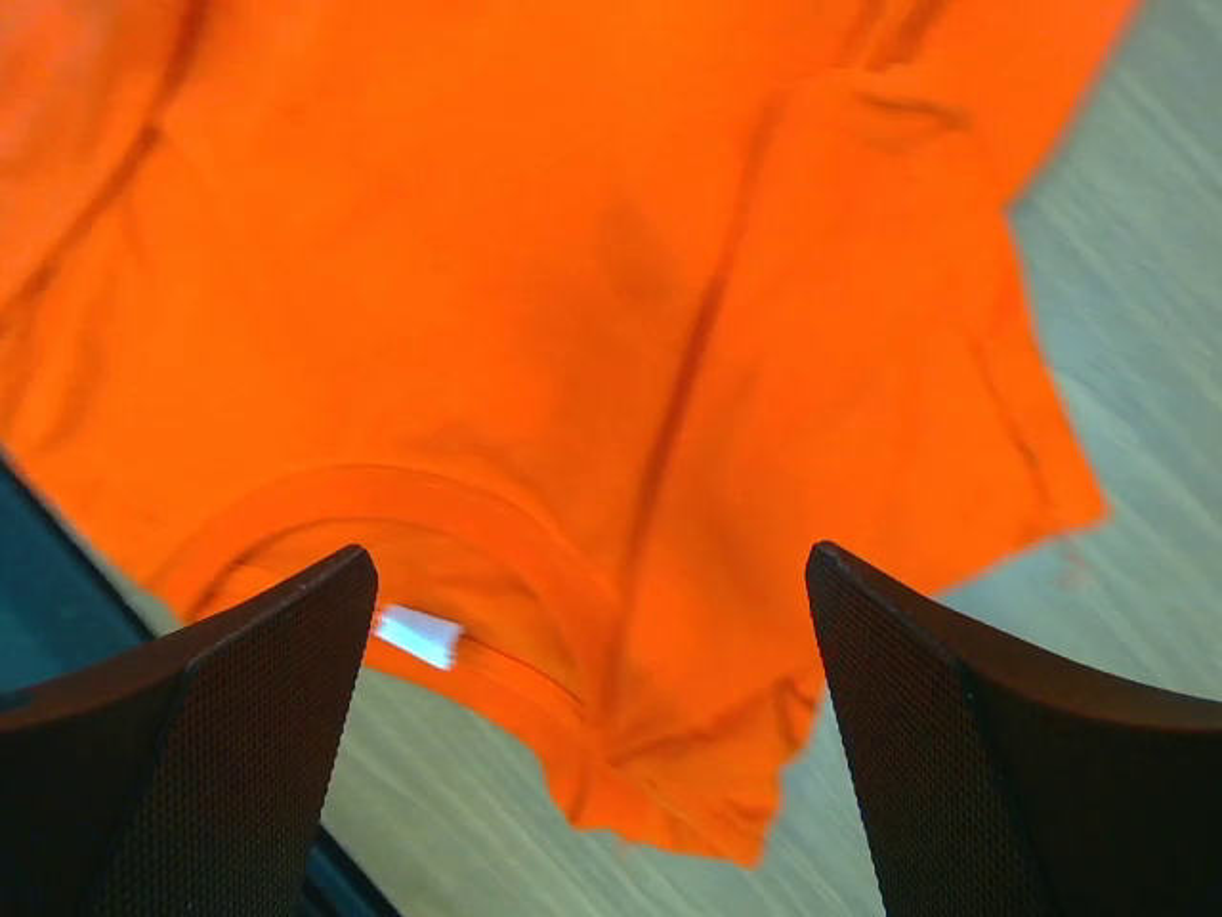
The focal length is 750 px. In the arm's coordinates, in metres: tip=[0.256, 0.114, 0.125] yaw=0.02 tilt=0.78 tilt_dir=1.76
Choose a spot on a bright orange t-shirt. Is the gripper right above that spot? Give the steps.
Bright orange t-shirt: pixel (575, 306)
Going straight down, the gripper lands at: (650, 487)
Offset right in the image ≈ -0.025 m
Offset up in the image ≈ 0.061 m
Image right, in the arm's axes = (cos(yaw), sin(yaw)) = (cos(0.02), sin(0.02)) = (1.000, 0.020)
Image up, in the arm's axes = (-sin(yaw), cos(yaw)) = (-0.020, 1.000)
Move = offset right × image right + offset up × image up = -0.025 × (1.000, 0.020) + 0.061 × (-0.020, 1.000) = (-0.026, 0.060) m
Goal = tip + move = (0.256, 0.114) + (-0.026, 0.060) = (0.230, 0.174) m
Distance to move = √((-0.026)² + 0.060²) = 0.065 m
Lined up (within 0.02 m)? 0.065 ≥ 0.02, so no
